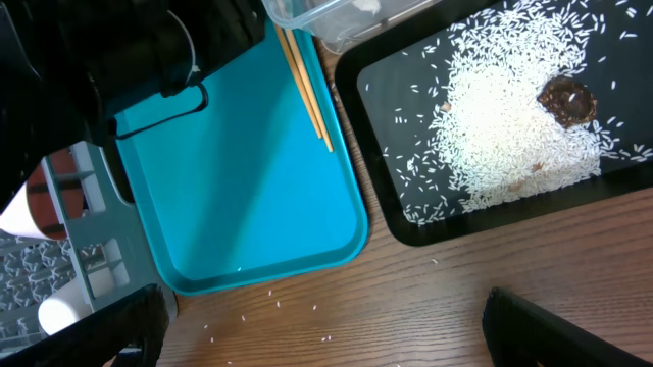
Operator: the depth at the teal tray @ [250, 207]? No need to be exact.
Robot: ~395 mm
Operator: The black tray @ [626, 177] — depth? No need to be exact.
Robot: ~256 mm
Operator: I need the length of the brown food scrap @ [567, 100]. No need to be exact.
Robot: ~43 mm
